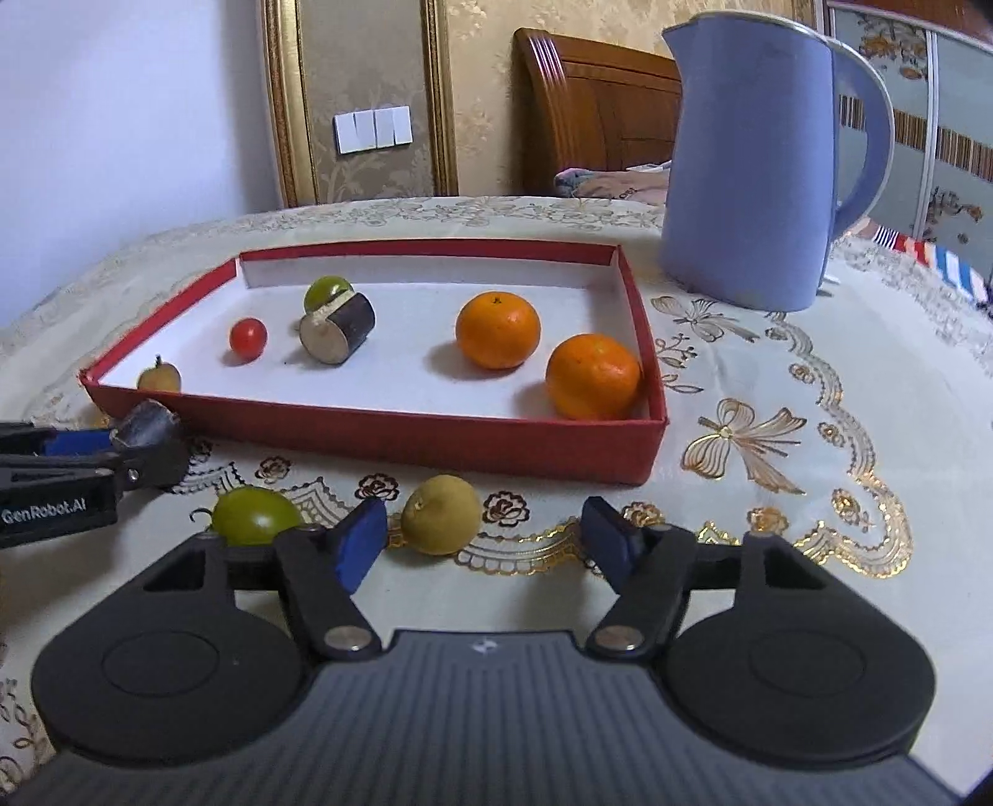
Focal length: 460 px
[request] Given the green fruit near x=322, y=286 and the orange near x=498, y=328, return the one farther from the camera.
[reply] Farther: the green fruit
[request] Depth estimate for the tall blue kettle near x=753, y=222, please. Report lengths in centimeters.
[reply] The camera is 28.2 cm from the tall blue kettle near x=753, y=222.
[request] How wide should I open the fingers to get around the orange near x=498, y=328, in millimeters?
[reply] 43 mm wide.
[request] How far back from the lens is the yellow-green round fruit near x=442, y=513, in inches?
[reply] The yellow-green round fruit near x=442, y=513 sits about 5.9 in away.
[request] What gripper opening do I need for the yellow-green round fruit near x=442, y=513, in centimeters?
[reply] Maybe 2.5 cm.
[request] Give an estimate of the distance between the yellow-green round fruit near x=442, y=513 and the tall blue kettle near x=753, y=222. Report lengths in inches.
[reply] Close to 11.8 in.
